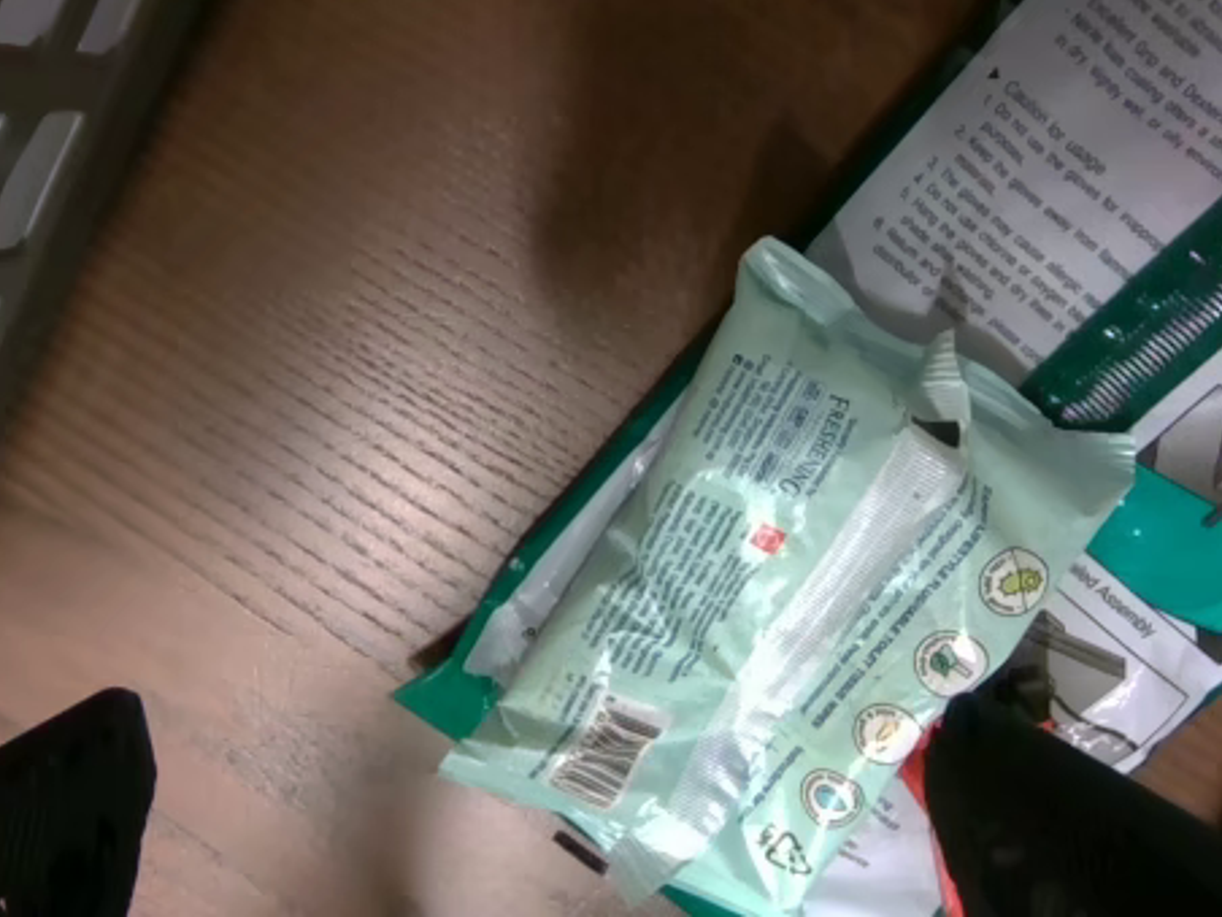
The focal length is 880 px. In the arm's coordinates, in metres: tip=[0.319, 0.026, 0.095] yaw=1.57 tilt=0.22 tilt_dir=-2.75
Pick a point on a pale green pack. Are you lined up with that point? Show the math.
Pale green pack: at (863, 509)
Where the gripper would land: (568, 464)
Error right in the image ≈ 0.055 m
Error up in the image ≈ 0.003 m
Image right, in the arm's axes = (cos(yaw), sin(yaw)) = (cos(1.57), sin(1.57)) = (0.001, 1.000)
Image up, in the arm's axes = (-sin(yaw), cos(yaw)) = (-1.000, 0.001)
Move = error right × image right + error up × image up = 0.055 × (0.001, 1.000) + 0.003 × (-1.000, 0.001) = (-0.003, 0.055) m
Goal = tip + move = (0.319, 0.026) + (-0.003, 0.055) = (0.316, 0.081) m
Distance to move = √((-0.003)² + 0.055²) = 0.055 m
Lined up (within 0.02 m)? 0.055 ≥ 0.02, so no
